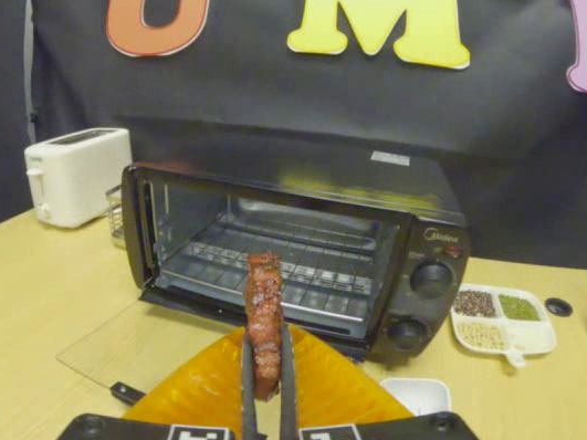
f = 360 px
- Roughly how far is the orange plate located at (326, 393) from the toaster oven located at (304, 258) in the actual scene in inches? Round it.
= 15
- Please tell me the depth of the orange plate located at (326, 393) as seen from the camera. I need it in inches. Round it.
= 4
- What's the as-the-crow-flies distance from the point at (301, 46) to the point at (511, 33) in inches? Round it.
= 17
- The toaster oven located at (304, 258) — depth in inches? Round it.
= 19
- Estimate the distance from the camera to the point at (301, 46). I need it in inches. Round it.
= 24
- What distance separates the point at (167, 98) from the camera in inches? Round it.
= 27
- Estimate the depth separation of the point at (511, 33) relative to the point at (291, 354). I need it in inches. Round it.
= 15
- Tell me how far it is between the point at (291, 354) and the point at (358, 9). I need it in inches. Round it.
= 27
